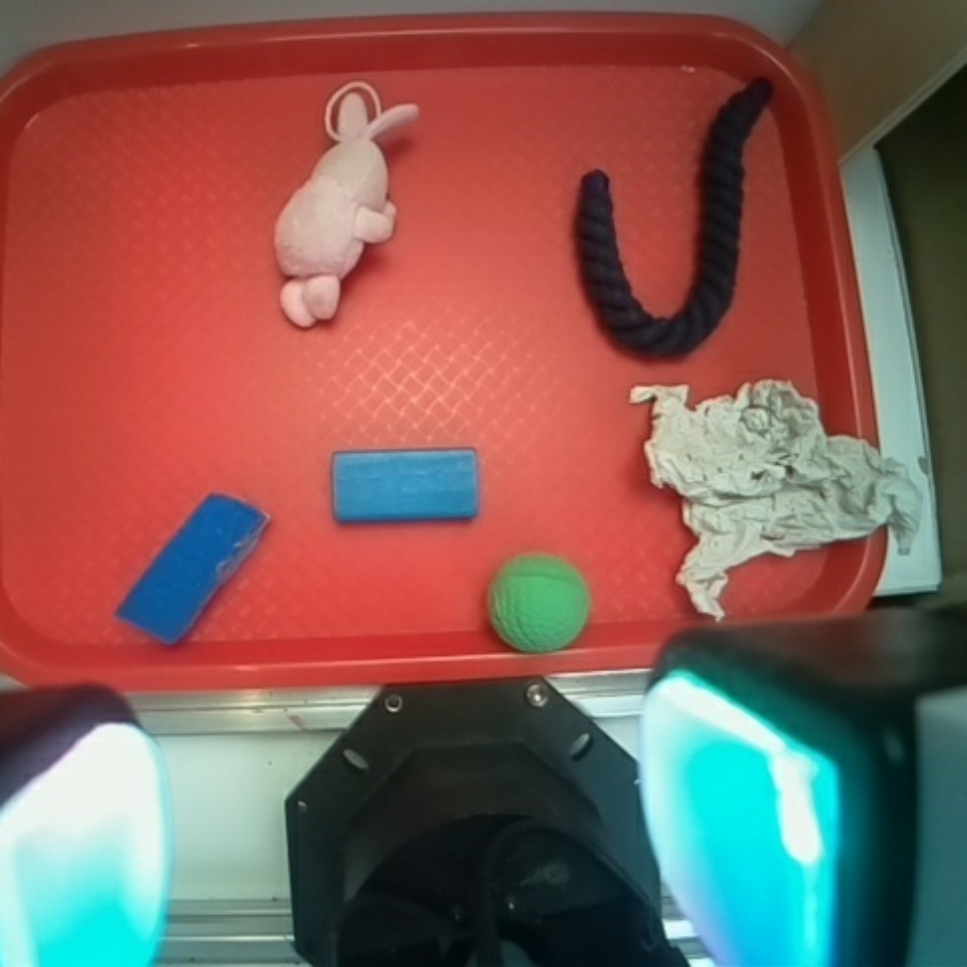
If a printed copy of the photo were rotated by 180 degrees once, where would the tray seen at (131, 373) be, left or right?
Right.
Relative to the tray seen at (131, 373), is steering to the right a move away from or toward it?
Away from.
